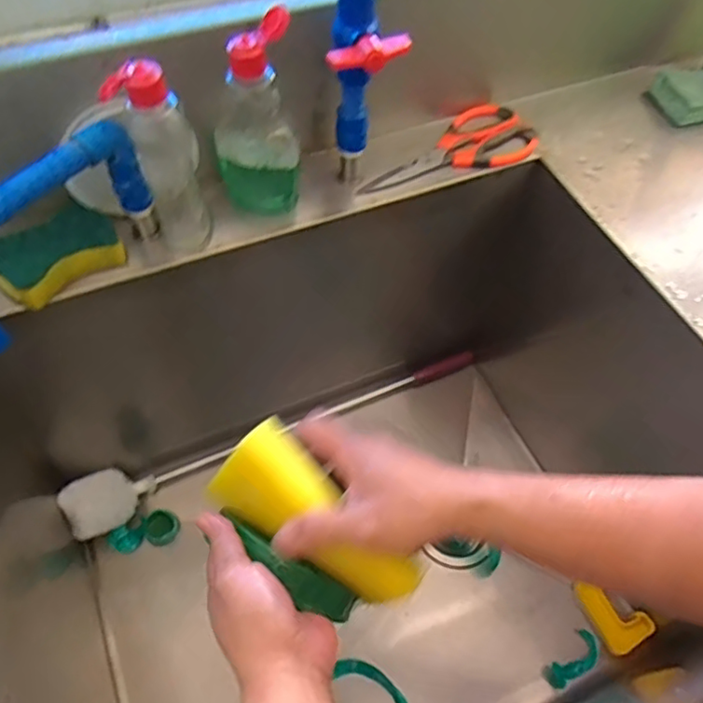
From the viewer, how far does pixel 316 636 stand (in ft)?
1.192

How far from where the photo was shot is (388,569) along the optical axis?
1.257 feet

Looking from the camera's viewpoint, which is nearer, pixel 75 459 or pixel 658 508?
pixel 658 508

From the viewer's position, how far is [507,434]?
87.2 cm

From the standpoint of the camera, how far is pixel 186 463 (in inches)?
32.21

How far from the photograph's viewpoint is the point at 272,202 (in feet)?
1.844

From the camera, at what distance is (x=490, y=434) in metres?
0.874

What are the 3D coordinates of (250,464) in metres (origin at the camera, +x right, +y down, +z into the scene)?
(-0.065, 0.072, 0.381)

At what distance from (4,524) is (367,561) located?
0.491m

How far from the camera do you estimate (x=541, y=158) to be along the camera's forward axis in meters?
0.621

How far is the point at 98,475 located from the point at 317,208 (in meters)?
0.415

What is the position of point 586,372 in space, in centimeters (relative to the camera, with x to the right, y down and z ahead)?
(32.3, 2.9, 81.7)

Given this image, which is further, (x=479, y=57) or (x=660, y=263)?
(x=479, y=57)

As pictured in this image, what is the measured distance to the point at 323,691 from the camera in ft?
1.128

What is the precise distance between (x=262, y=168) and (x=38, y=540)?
0.492 m

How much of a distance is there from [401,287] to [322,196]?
0.308 metres

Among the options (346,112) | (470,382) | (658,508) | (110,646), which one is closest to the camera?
(658,508)

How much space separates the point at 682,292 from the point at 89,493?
67.1 cm

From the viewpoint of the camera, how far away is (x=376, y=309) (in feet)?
3.174

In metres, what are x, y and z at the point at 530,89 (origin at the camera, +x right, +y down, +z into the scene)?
(0.219, -0.321, 0.732)

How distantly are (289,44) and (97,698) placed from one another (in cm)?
70.5

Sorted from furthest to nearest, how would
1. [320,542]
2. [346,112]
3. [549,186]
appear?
[549,186], [346,112], [320,542]

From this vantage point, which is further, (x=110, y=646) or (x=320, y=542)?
(x=110, y=646)
